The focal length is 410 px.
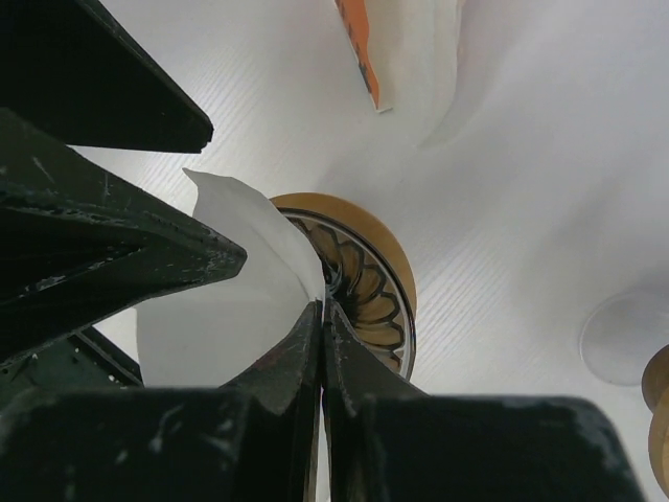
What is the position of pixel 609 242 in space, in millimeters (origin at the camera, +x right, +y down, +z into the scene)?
(228, -10, 335)

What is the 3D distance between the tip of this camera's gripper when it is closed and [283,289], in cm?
2.1

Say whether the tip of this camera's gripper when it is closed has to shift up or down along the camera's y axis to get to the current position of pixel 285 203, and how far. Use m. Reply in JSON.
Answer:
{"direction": "up", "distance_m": 0.047}

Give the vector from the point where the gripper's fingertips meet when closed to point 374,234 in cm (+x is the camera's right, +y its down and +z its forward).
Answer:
(2.5, -3.0, 6.5)

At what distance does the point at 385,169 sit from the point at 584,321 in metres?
0.215

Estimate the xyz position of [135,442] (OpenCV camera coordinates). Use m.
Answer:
(-0.015, 0.014, 0.031)

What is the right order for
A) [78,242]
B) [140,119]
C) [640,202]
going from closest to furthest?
[78,242], [140,119], [640,202]

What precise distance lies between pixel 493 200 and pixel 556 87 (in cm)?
9.9

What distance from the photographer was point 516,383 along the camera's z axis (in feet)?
1.196

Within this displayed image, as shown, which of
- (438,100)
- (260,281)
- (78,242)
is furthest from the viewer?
(438,100)

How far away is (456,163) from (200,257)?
28.2 cm

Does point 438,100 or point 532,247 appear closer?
point 438,100

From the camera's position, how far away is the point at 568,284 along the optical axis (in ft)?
1.132

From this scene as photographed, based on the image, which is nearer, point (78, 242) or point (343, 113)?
point (78, 242)

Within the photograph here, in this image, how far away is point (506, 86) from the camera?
1.066 ft

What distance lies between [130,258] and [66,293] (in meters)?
0.017

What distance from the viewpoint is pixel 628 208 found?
0.329 m

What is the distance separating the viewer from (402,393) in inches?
2.83

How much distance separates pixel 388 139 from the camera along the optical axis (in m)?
0.342

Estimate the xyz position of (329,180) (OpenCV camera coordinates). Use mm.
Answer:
(-4, -64, 353)

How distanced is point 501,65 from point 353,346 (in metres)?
0.310

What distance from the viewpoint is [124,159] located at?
0.370 m

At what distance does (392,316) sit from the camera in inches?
6.64

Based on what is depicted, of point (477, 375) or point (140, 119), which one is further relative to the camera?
point (477, 375)

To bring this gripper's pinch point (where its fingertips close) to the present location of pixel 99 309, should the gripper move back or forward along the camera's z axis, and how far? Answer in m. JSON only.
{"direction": "back", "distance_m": 0.049}

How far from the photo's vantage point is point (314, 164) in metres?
0.353

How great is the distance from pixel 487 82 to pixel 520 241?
13.2 centimetres
